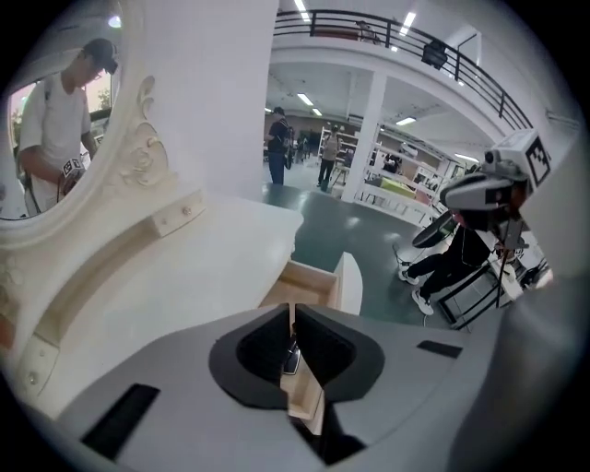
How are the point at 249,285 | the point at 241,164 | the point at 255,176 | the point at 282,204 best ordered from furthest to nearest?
the point at 282,204, the point at 255,176, the point at 241,164, the point at 249,285

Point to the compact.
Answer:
(289, 358)

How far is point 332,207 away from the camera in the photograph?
2.293 metres

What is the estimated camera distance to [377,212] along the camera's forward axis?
97.72 inches

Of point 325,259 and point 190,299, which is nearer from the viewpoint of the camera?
point 190,299

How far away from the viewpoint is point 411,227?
224.5 cm

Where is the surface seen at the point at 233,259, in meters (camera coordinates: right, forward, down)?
(-0.116, 0.258, 0.045)

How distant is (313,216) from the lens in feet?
6.535

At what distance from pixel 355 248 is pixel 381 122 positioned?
2.028 m

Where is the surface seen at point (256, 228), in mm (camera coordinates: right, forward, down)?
(-92, 343, -21)

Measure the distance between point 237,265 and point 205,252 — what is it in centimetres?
7.8

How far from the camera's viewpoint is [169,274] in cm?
20.1

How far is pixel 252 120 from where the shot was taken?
606mm

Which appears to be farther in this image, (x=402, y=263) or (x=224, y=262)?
(x=402, y=263)

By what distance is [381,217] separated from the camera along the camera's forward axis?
233.7cm

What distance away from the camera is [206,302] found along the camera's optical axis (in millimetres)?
183

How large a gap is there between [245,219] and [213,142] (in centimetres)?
37.3

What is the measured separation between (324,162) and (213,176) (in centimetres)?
327.1

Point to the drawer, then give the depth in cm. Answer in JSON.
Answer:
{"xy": [313, 285], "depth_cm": 36.3}
